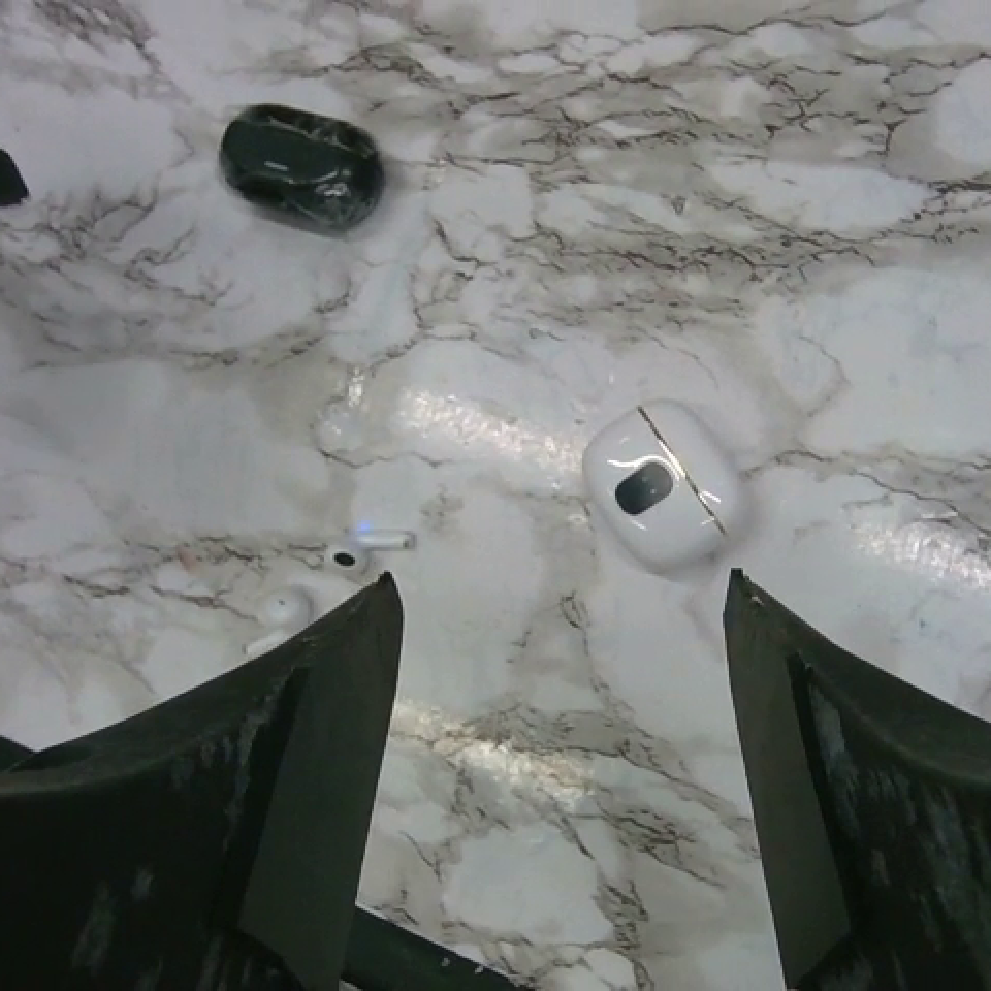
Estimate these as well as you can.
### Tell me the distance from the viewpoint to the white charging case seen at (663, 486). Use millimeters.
258 mm.

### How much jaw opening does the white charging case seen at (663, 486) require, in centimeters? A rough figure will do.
The white charging case seen at (663, 486): about 5 cm.

